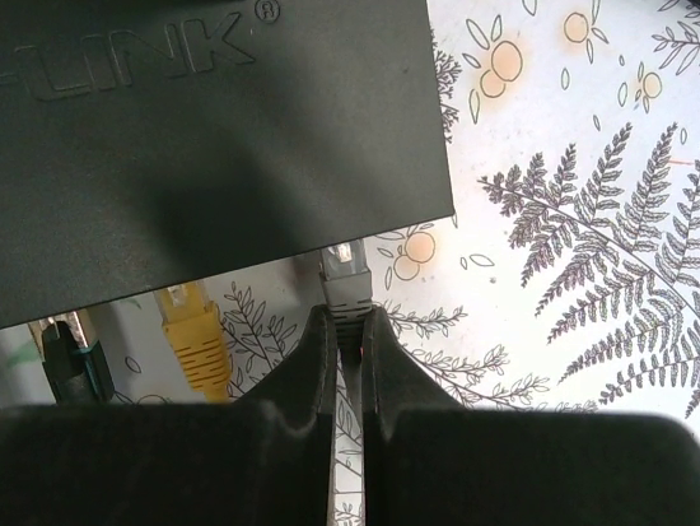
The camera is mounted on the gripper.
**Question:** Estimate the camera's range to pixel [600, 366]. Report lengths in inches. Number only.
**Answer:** 7.2

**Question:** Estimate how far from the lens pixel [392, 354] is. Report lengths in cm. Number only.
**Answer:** 10.3

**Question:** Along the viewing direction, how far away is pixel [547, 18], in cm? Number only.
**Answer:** 14.2

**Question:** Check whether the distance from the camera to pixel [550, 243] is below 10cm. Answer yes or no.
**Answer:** No

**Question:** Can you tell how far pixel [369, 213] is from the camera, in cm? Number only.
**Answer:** 11.9

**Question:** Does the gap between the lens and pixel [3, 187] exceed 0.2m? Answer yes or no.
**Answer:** No

